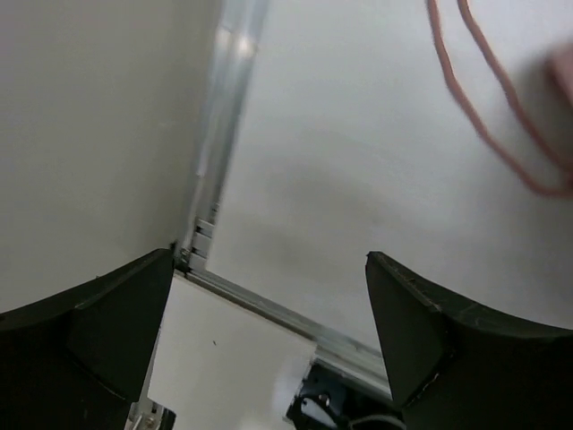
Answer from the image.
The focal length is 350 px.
Tell me: pixel (x=414, y=114) or pixel (x=382, y=273), which is nearer the camera? Answer: pixel (x=382, y=273)
What's the depth to the drawstring at (x=477, y=123) in millimeters? Answer: 278 millimeters
Say which is nearer to the lens: pixel (x=568, y=238) or pixel (x=89, y=386). Answer: pixel (x=89, y=386)
Straight-line distance, pixel (x=164, y=73) to the drawstring at (x=477, y=123) in millimeters? Answer: 279 millimeters
500 millimeters: is pixel (x=568, y=154) farther than that from the camera? Answer: no
